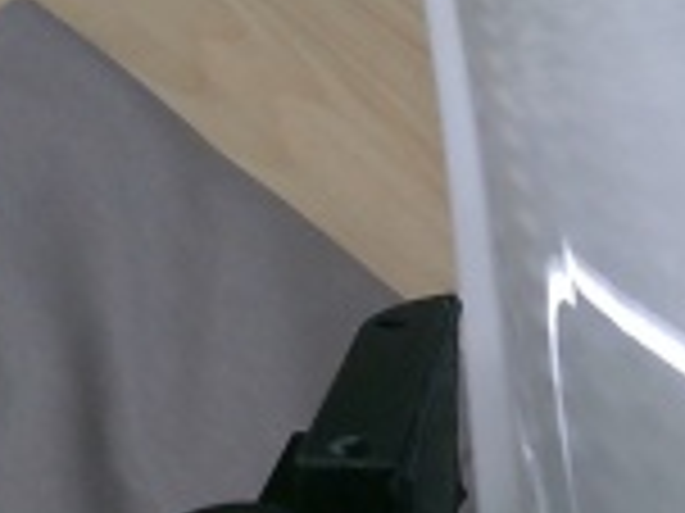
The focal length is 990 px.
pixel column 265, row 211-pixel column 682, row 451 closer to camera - Pixel column 682, row 451.
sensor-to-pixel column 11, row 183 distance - 258 millimetres.
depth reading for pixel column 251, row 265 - 220 millimetres.
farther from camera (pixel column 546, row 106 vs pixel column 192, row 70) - Pixel column 192, row 70.
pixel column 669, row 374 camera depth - 204 millimetres.
